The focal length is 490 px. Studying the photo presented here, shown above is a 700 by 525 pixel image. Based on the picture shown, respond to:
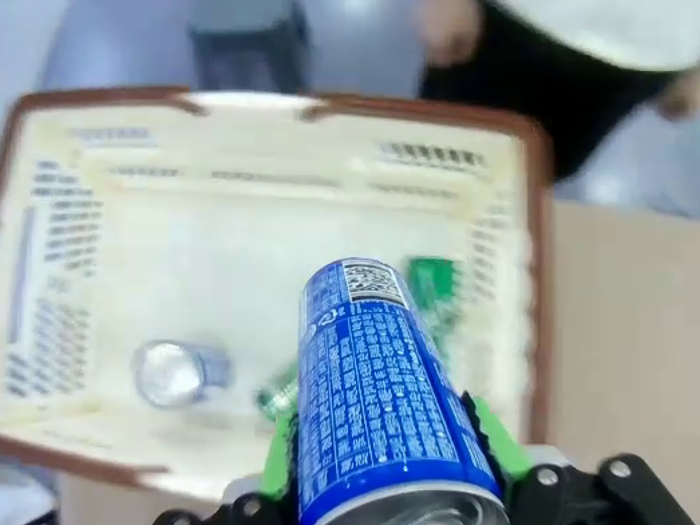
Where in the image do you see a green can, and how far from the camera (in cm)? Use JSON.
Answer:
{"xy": [430, 285], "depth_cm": 43.0}

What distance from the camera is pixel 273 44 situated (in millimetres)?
1132

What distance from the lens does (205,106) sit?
30.4 centimetres

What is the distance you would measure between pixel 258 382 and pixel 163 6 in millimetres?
1528

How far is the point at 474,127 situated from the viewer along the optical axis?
306 millimetres

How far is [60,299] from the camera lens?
0.382 m

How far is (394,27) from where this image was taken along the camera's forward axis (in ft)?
4.525

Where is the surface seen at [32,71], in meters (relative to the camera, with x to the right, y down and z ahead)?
(-1.153, -0.711, 1.404)

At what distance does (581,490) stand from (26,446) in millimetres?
309

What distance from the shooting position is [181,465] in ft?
0.913

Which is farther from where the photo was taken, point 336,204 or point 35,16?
point 35,16

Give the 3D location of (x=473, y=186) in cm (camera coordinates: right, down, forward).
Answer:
(10.5, -6.5, 40.2)

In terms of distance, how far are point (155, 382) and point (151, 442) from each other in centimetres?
5.5

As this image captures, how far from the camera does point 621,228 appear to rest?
0.506 m

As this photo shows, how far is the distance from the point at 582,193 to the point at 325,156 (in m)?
1.225

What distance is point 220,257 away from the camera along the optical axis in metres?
0.478

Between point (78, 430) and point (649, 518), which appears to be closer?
point (649, 518)

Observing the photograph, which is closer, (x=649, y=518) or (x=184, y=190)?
(x=649, y=518)
